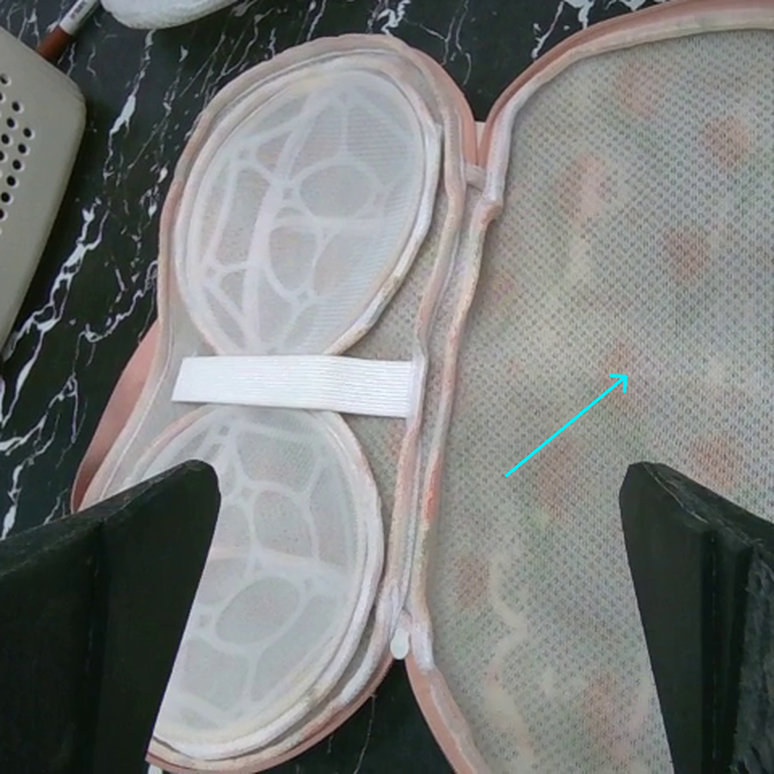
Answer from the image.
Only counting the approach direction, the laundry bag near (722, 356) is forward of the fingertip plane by 3.2 in.
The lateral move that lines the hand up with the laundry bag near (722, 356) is 4.1 in right.
